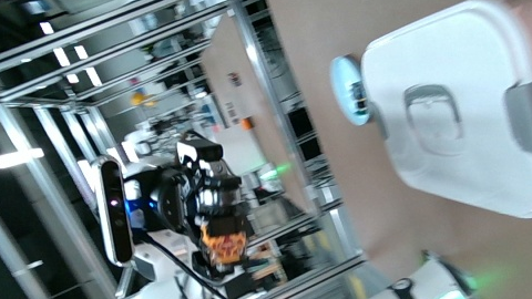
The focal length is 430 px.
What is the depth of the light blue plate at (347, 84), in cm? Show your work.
True size ≈ 17.9 cm
Edges: (340, 57), (356, 124)
Size in pixels = √((356 - 340)² + (124 - 57)²) = 69 px
Distance = focal length × true size / size in pixels = 430 × 17.9 / 69 = 111.6 cm
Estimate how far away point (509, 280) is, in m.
0.823
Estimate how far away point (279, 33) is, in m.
1.495
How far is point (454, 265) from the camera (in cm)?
101.4
